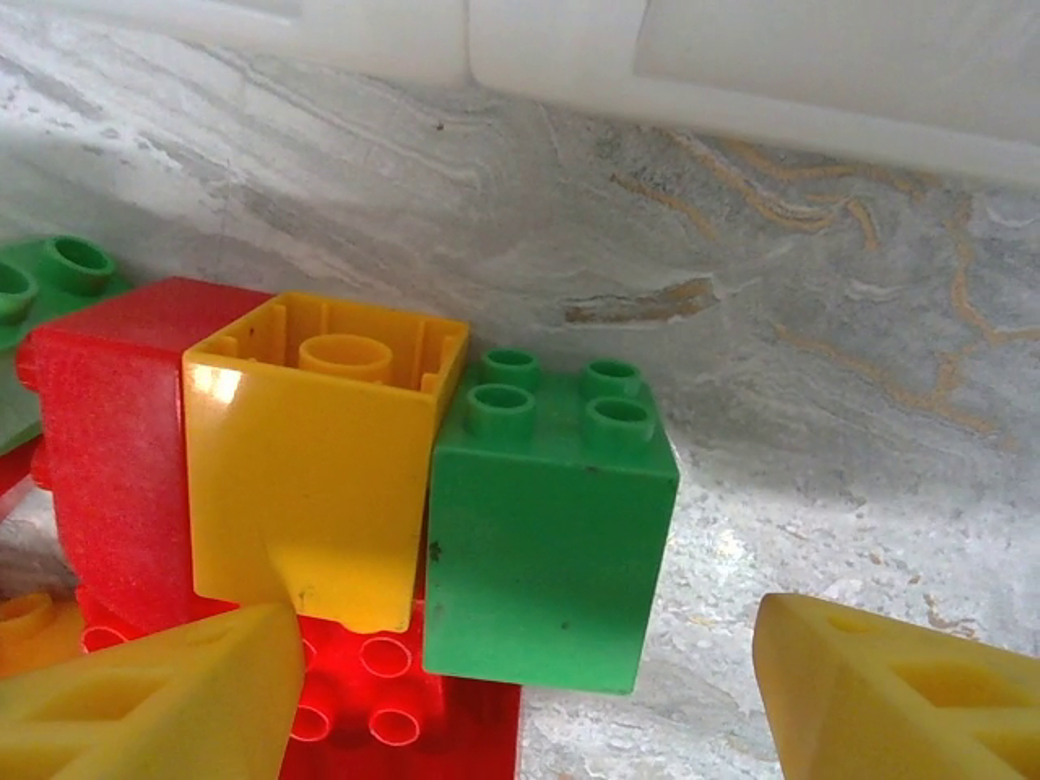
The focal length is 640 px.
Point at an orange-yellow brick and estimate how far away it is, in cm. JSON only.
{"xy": [316, 398], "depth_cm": 7.8}
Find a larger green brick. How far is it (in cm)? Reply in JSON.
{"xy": [554, 483], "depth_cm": 8.0}
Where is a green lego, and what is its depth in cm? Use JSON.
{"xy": [52, 277], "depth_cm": 9.2}
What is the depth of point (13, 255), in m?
0.091
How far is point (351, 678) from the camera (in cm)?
11.1
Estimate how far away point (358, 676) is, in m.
0.111
